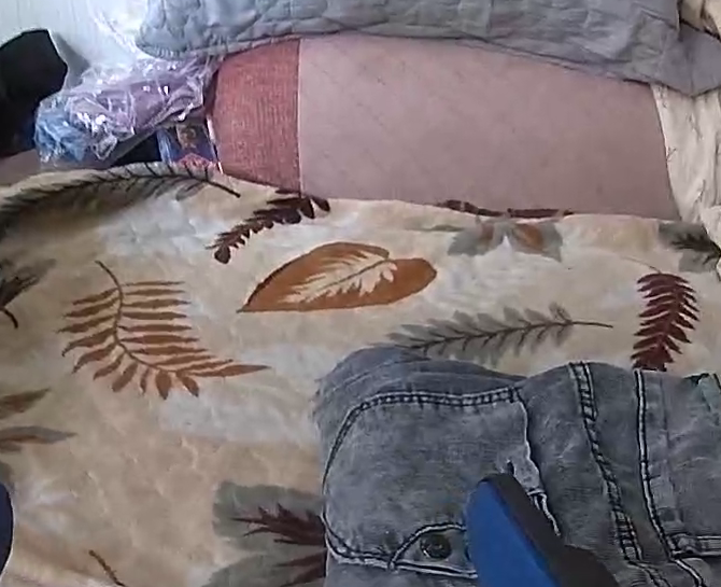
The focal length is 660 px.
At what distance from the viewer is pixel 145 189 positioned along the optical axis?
0.633 metres

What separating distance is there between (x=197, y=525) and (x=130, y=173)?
1.304 feet

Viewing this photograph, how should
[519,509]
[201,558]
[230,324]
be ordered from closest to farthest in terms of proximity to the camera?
[519,509]
[201,558]
[230,324]

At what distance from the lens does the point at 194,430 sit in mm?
404

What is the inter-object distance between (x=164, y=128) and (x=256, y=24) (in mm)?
161

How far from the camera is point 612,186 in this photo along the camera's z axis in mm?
703

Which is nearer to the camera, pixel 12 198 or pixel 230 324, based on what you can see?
pixel 230 324

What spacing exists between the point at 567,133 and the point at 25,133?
641 millimetres

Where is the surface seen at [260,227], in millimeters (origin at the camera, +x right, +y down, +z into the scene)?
(-99, -66, 653)

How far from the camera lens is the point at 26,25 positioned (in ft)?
2.883

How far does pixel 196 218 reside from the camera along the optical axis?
0.644 metres

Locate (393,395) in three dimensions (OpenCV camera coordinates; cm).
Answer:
(1.8, 5.5, 35.6)

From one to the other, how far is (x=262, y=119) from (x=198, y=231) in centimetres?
15.2

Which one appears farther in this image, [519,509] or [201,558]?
[201,558]

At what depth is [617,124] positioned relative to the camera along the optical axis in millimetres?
690

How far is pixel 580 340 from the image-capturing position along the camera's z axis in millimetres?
515

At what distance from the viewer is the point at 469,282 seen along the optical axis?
58.4 centimetres

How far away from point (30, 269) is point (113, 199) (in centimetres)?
12.2

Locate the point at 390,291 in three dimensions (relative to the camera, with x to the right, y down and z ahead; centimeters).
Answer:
(2.5, -0.2, 56.2)

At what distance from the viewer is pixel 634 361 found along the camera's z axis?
49.6 centimetres

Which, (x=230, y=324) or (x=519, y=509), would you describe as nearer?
(x=519, y=509)

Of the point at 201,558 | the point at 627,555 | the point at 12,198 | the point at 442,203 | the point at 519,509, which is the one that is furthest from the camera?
the point at 442,203

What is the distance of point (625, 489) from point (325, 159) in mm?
487
